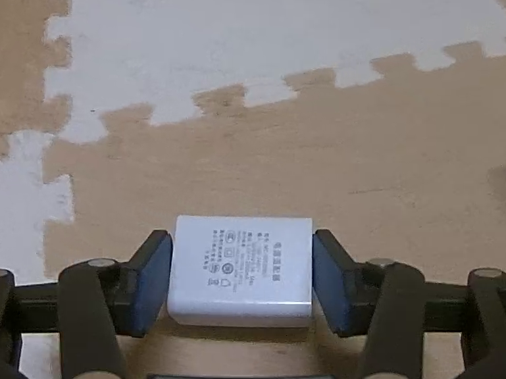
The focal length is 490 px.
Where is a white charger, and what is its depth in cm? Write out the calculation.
Location: (241, 271)
Opposite edges: (238, 327), (240, 216)
Size in the image = sqrt((240 - 238)^2 + (327 - 216)^2) = 111 px
Actual size ≈ 3.5 cm
Distance = focal length * actual size / size in the image = 490 * 3.5 / 111 = 15.5 cm
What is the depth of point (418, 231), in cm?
19.3
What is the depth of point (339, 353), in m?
0.165
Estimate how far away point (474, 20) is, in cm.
27.4
